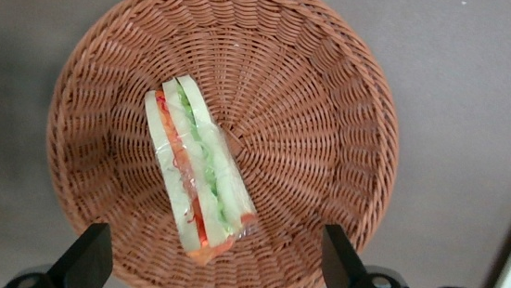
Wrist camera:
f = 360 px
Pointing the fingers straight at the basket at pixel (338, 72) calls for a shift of 9.0 cm right and 6.4 cm up.
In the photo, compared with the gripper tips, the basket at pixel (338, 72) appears higher.
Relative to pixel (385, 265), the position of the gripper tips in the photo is higher.
